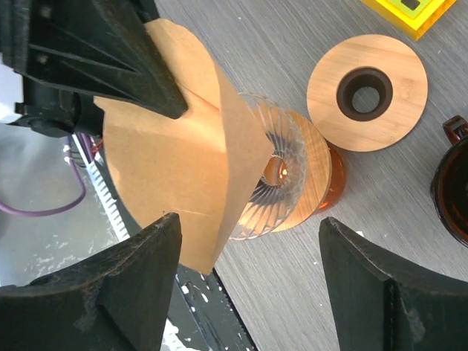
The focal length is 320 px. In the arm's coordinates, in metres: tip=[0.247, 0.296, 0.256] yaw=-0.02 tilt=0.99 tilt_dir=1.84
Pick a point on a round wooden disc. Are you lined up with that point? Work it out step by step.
Round wooden disc: pixel (377, 53)
Where the gripper would land if lowered straight down: (305, 213)
Gap right in the picture: about 0.050 m
Gap up in the picture: about 0.159 m
Picture right, in the arm's axes = (cos(yaw), sin(yaw)) = (cos(-0.02), sin(-0.02)) = (1.000, -0.020)
Picture up, in the arm's axes = (-sin(yaw), cos(yaw)) = (0.020, 1.000)
Move = gap right * picture right + gap up * picture up = 0.050 * (1.000, -0.020) + 0.159 * (0.020, 1.000) = (0.053, 0.158) m
Goal = tip + move = (0.247, 0.296) + (0.053, 0.158) = (0.300, 0.454) m
Length of the move = sqrt(0.053^2 + 0.158^2) = 0.167 m
Lined up (within 0.02 m)? 0.167 >= 0.02, so no
